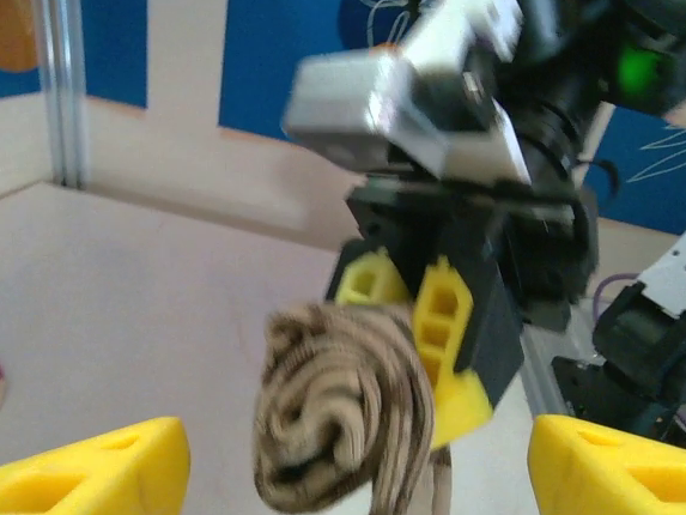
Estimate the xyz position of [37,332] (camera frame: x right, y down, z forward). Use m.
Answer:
(-0.284, 0.070, 0.437)

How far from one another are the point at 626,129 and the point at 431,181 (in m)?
0.583

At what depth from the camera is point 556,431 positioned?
0.081 m

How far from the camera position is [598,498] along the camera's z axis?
6.7cm

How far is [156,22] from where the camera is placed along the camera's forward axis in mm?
670

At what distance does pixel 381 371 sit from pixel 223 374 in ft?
1.132

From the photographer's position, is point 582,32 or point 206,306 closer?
point 582,32

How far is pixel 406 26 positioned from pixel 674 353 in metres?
0.500

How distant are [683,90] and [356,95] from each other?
17.0 cm

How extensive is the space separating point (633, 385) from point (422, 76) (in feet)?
1.335

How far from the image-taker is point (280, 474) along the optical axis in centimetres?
12.4

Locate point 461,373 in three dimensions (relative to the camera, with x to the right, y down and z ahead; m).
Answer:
(0.038, 0.037, 0.148)

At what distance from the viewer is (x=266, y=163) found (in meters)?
0.731

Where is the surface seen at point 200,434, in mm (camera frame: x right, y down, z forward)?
(-114, 141, 373)

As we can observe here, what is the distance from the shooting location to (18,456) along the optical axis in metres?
0.326

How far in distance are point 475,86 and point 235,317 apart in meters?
0.429

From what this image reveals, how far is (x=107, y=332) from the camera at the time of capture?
45.7cm

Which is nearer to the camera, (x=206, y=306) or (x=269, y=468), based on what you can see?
(x=269, y=468)

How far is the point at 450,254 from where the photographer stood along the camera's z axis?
0.163m

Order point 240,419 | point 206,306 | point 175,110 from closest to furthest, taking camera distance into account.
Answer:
point 240,419 < point 206,306 < point 175,110

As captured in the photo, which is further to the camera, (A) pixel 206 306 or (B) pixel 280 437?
(A) pixel 206 306

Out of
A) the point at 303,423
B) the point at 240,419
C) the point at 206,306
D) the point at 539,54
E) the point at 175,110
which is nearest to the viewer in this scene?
the point at 303,423

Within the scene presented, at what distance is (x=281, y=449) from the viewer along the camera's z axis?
120mm
